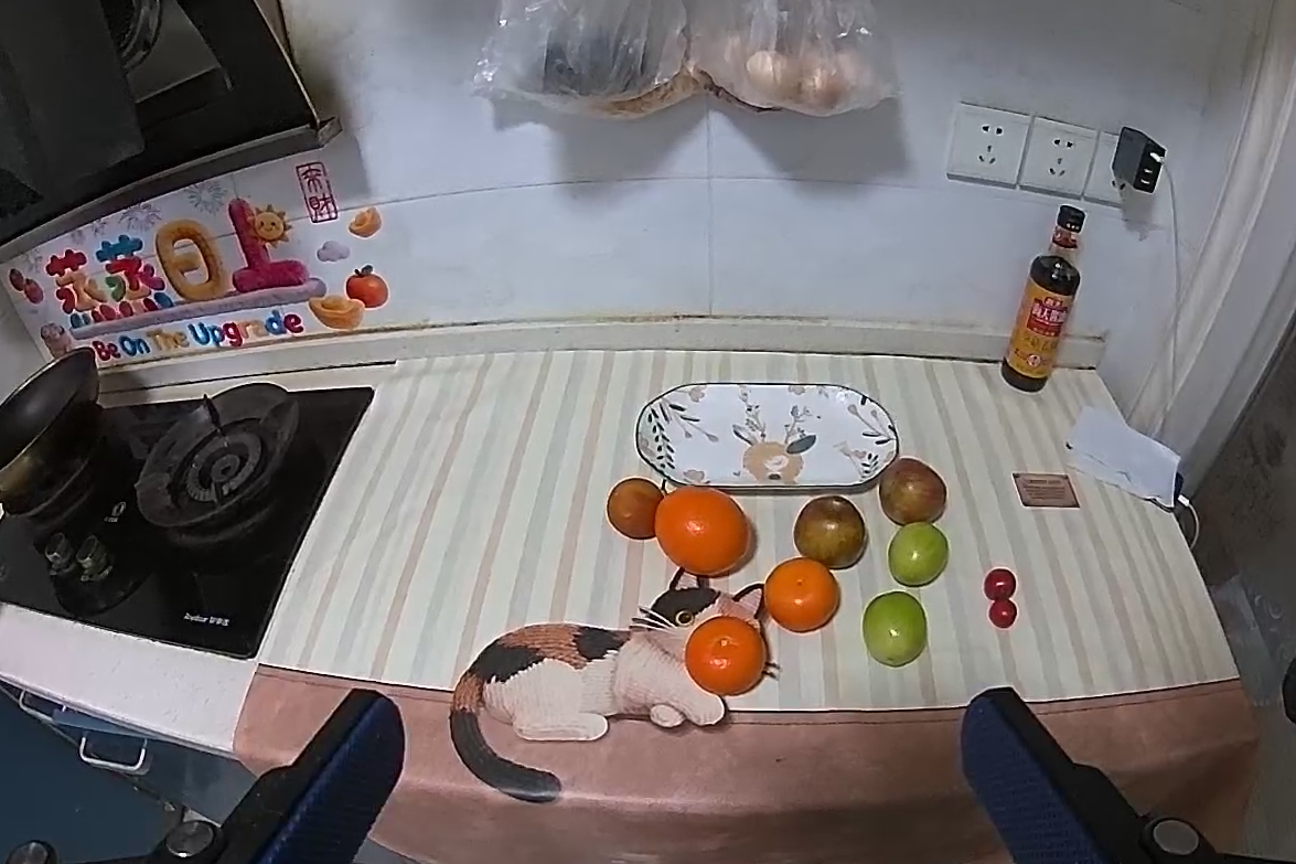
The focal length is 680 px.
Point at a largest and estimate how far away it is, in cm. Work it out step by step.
Position in the image: (702, 530)
Opposite edges: (673, 490), (733, 572)
Apparent size = √((733 − 673)² + (572 − 490)²) = 102 px
True size ≈ 8.9 cm
Depth = focal length × true size ÷ apparent size = 680 × 8.9 ÷ 102 = 59.3 cm
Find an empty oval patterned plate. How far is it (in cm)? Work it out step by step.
Position in the image: (677, 430)
Opposite edges: (635, 434), (899, 440)
Apparent size = √((899 − 635)² + (440 − 434)²) = 264 px
True size ≈ 27.8 cm
Depth = focal length × true size ÷ apparent size = 680 × 27.8 ÷ 264 = 71.6 cm
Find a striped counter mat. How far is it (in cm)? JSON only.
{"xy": [479, 497], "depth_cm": 68.0}
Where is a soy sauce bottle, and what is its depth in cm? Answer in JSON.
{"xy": [1043, 304], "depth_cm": 68.0}
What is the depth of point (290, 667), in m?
0.546
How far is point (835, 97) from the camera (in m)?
0.501
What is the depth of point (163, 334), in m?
0.814
